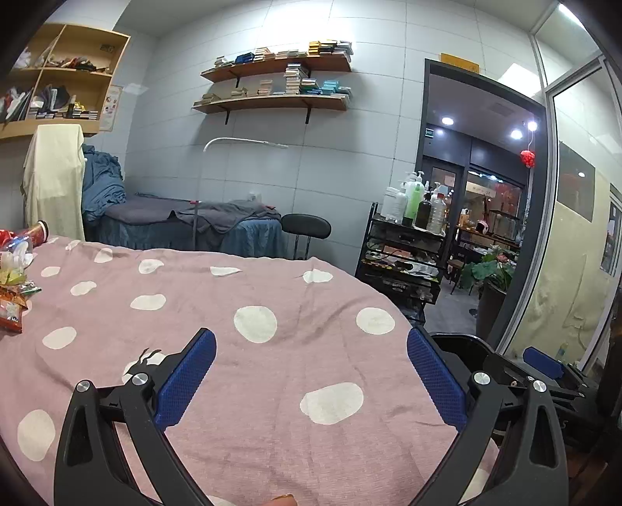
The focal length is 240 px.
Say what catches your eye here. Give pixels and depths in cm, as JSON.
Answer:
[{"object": "blanket", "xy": [272, 350], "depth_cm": 32.2}]

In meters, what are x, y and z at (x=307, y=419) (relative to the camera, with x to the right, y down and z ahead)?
(-0.005, 0.150, 0.191)

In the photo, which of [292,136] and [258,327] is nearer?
[258,327]

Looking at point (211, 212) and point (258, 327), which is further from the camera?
point (211, 212)

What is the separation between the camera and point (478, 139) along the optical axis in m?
3.312

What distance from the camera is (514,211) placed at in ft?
11.108

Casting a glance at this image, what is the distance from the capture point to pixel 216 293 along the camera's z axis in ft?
1.309

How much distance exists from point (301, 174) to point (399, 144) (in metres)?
0.661

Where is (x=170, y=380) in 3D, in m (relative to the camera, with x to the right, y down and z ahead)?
(-0.051, 0.042, 0.067)

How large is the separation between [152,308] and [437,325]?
2.364 m

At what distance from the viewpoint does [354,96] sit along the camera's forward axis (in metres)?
1.269

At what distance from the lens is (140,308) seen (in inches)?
12.50

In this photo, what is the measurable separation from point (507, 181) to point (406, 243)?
443.6 cm

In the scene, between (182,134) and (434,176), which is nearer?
(182,134)

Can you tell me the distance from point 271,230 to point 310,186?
0.431m

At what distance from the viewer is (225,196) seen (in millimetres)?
1717

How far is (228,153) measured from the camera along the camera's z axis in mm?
1632

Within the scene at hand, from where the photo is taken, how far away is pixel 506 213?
336.9cm
